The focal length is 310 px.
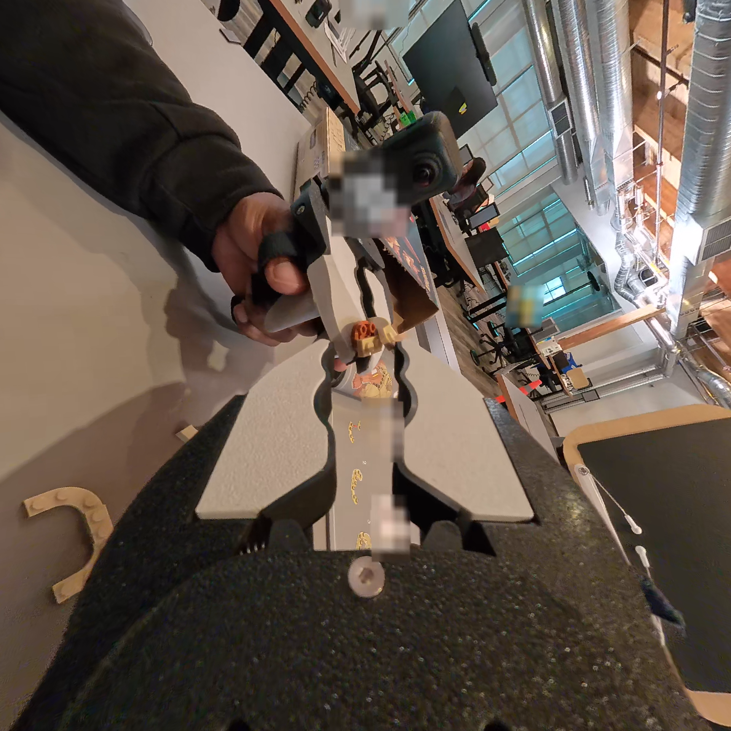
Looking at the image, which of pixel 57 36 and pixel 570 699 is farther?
pixel 57 36

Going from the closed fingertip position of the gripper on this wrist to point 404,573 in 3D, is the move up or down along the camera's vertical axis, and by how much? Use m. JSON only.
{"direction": "down", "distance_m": 0.044}

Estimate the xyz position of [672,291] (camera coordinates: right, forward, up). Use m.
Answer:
(4.403, 4.398, 1.067)

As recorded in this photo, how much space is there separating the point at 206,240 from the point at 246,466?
0.21 m

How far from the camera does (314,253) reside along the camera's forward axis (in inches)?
6.32

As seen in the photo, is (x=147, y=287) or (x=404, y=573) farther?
(x=147, y=287)

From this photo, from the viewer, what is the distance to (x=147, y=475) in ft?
0.59

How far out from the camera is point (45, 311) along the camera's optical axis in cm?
17.3

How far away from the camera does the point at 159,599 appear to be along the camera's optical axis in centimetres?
5.0

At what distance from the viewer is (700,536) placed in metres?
0.40

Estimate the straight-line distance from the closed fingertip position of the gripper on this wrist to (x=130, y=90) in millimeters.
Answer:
227

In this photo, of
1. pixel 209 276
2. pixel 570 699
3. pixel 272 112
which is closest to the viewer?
pixel 570 699

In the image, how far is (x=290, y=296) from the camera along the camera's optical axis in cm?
17.9

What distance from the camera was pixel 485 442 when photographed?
0.260 feet

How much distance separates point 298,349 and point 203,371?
0.353 feet

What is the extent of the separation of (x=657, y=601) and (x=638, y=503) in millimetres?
129

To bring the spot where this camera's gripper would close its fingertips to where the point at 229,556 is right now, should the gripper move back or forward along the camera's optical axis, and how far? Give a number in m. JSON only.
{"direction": "back", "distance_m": 0.089}

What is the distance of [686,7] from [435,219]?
2.27 metres

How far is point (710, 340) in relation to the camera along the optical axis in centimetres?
492.5

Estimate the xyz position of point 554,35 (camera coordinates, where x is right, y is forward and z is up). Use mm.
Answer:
(2719, 4420, 4754)

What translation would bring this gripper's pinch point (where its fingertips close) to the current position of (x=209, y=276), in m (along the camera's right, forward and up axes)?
(-0.138, 0.126, 0.069)

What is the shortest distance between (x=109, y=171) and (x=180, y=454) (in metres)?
0.24

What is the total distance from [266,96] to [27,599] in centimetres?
68.0

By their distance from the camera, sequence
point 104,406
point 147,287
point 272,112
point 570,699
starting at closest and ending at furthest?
point 570,699
point 104,406
point 147,287
point 272,112

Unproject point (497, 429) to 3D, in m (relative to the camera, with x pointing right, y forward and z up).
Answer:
(0.036, 0.084, -0.017)

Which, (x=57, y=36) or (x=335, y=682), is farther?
(x=57, y=36)

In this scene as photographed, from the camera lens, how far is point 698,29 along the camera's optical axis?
2.08 meters
